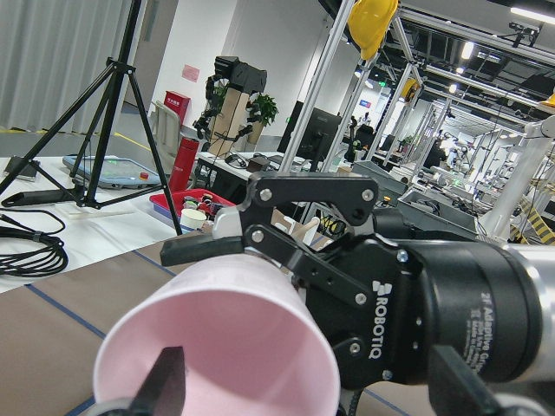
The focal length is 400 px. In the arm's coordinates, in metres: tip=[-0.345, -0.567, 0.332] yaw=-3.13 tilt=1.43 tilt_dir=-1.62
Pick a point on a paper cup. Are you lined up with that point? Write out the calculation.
Paper cup: at (258, 357)
Going straight down, the gripper lands at: (310, 353)
Error right in the image ≈ -0.016 m
Error up in the image ≈ 0.019 m
Image right, in the arm's axes = (cos(yaw), sin(yaw)) = (cos(-3.13), sin(-3.13)) = (-1.000, -0.012)
Image up, in the arm's axes = (-sin(yaw), cos(yaw)) = (0.012, -1.000)
Move = error right * image right + error up * image up = -0.016 * (-1.000, -0.012) + 0.019 * (0.012, -1.000) = (0.016, -0.019) m
Goal = tip + move = (-0.345, -0.567) + (0.016, -0.019) = (-0.329, -0.586) m
Length of the move = sqrt(0.016^2 + (-0.019)^2) = 0.025 m
Lined up (within 0.02 m)? 0.025 >= 0.02, so no
